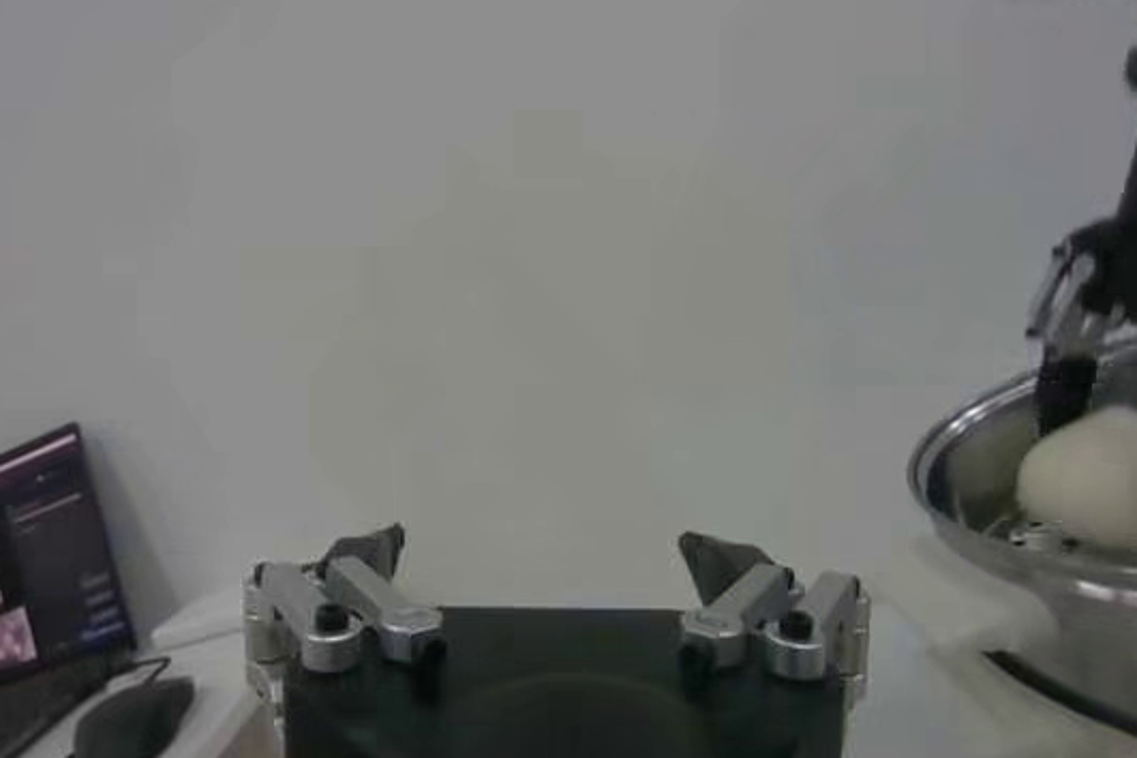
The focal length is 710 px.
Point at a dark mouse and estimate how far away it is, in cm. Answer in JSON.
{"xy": [131, 714], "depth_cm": 48.6}
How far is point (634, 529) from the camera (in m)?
0.681
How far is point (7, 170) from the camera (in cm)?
75.1
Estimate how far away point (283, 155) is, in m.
0.696
